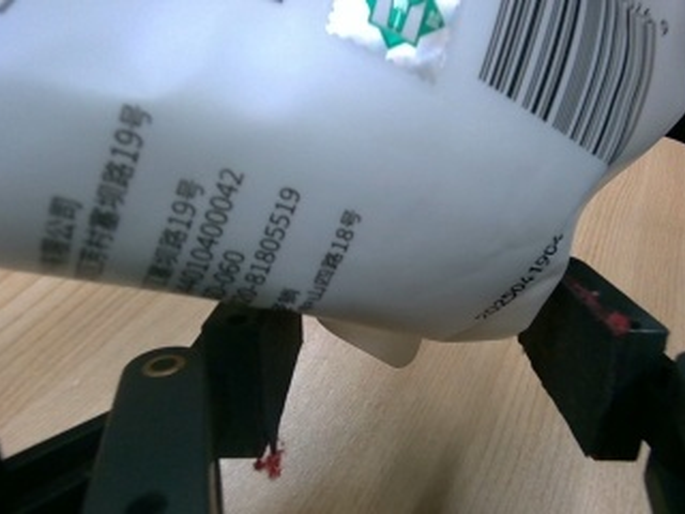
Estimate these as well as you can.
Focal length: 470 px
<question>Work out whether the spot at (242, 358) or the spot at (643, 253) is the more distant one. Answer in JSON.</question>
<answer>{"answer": "spot at (643, 253)"}</answer>
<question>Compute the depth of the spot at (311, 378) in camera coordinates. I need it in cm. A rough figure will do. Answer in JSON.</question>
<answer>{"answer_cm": 15}</answer>
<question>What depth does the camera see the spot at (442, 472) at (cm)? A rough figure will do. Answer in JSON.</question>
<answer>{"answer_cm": 13}</answer>
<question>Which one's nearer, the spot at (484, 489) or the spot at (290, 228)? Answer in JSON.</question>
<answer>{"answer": "spot at (290, 228)"}</answer>
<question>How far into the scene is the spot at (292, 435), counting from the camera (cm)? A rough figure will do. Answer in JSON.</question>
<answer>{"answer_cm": 13}</answer>
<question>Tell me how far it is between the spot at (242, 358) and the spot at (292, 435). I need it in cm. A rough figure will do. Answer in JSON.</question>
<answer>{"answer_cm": 7}</answer>
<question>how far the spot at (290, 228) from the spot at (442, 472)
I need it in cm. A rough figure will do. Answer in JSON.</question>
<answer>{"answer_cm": 10}</answer>
